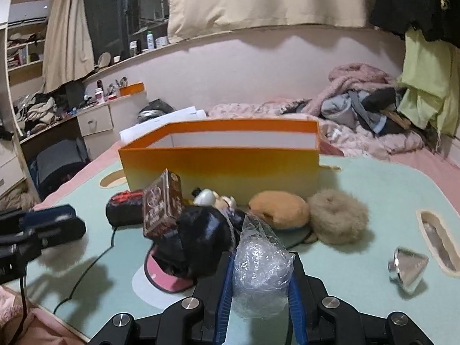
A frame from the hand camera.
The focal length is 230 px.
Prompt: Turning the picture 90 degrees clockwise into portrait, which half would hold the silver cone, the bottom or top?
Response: bottom

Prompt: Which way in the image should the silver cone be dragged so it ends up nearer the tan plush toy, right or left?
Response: left

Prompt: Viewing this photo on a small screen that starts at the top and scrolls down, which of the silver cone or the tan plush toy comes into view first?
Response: the tan plush toy

